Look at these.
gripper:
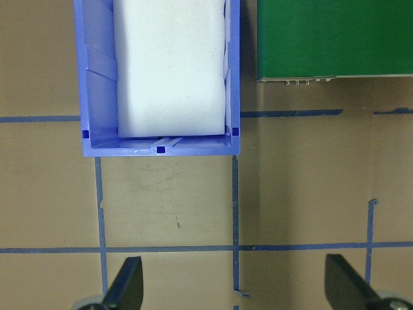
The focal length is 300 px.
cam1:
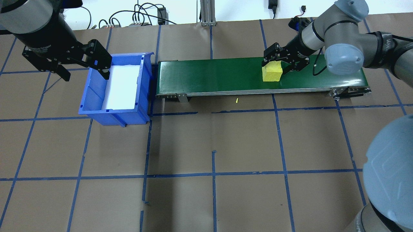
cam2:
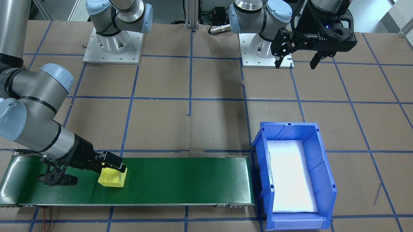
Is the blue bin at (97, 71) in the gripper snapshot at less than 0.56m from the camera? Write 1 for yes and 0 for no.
1
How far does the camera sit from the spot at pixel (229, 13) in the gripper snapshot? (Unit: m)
0.37m.
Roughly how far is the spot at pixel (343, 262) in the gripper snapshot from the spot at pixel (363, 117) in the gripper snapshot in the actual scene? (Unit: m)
0.44m.
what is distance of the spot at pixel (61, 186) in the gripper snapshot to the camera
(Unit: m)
0.53m.
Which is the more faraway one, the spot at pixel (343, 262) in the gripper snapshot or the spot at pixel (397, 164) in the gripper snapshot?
The spot at pixel (397, 164) in the gripper snapshot.
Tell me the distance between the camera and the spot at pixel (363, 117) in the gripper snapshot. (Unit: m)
0.50m.
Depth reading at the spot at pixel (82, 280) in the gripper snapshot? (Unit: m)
0.55m.
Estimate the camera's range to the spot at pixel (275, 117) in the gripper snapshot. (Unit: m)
0.51m.
